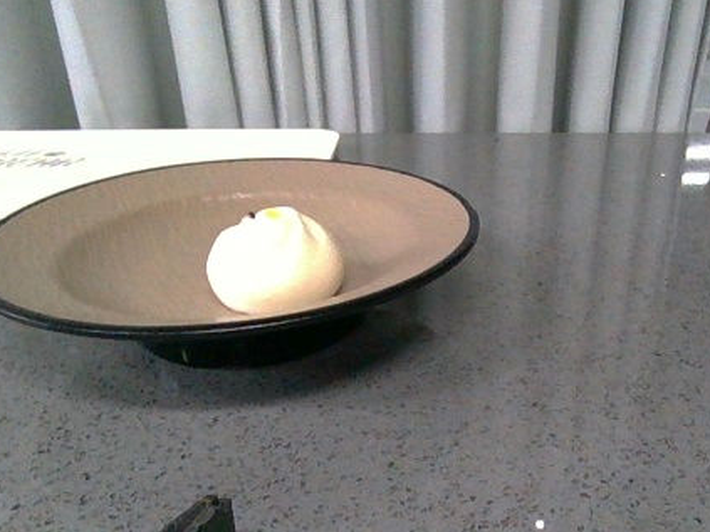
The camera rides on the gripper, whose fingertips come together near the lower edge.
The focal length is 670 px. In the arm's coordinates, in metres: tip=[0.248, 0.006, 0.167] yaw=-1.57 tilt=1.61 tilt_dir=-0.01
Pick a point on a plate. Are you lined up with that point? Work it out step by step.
Plate: pixel (103, 259)
Where the gripper would land, going straight down: below the image
Error right in the image: about -0.175 m
Error up in the image: about 0.241 m
Image right, in the arm's axes = (cos(yaw), sin(yaw)) = (cos(-1.57), sin(-1.57)) = (0.001, -1.000)
Image up, in the arm's axes = (-sin(yaw), cos(yaw)) = (1.000, 0.001)
Move = error right * image right + error up * image up = -0.175 * (0.001, -1.000) + 0.241 * (1.000, 0.001) = (0.241, 0.175) m
Goal = tip + move = (0.248, 0.006) + (0.241, 0.175) = (0.489, 0.181) m
Length of the move = sqrt(0.241^2 + 0.175^2) = 0.298 m
Lined up (within 0.02 m)? 0.298 >= 0.02, so no
